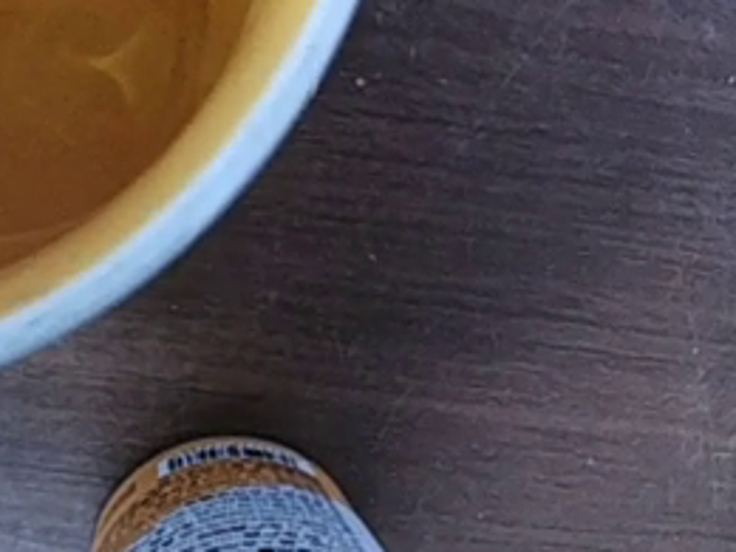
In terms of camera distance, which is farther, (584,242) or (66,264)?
(584,242)

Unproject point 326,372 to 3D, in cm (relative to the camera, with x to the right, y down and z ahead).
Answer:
(-0.8, 1.9, 18.7)

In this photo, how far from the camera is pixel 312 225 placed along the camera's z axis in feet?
0.604

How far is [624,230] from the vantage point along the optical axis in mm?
200

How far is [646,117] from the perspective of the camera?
0.655 ft

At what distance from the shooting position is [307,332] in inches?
7.29

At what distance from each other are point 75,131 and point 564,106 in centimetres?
9.8

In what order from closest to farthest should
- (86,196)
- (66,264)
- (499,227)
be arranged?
(66,264) → (86,196) → (499,227)

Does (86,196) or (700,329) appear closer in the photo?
(86,196)

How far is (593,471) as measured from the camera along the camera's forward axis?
20.2 centimetres

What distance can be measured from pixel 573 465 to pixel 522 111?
0.075m

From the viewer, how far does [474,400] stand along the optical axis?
194mm

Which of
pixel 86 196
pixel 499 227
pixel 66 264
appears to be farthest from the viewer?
pixel 499 227

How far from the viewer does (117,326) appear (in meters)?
0.177

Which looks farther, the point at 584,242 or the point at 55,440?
the point at 584,242

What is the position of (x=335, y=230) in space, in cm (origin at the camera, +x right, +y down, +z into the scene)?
(-0.6, -0.9, 18.5)

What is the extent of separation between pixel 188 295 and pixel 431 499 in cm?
6.5

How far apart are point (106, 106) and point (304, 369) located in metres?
0.063

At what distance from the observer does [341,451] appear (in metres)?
0.188

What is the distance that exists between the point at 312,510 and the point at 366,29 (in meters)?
0.094

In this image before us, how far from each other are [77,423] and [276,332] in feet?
0.138

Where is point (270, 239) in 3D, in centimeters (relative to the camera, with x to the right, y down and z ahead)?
(-1.9, -0.7, 18.2)

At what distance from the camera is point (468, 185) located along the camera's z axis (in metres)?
0.191
